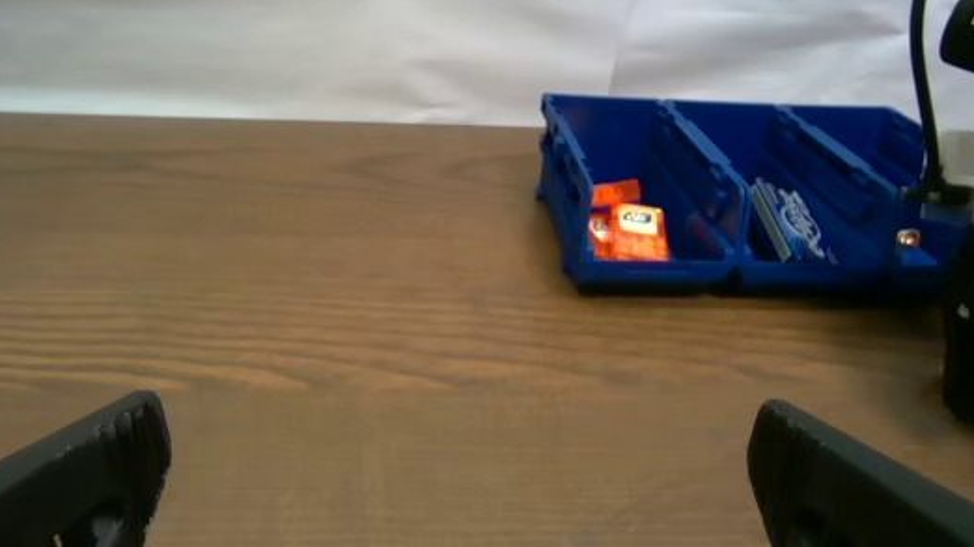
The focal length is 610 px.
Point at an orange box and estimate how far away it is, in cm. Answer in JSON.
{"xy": [639, 221], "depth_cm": 41.4}
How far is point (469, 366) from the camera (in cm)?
34.0
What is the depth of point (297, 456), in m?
0.284
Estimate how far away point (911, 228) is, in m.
0.397
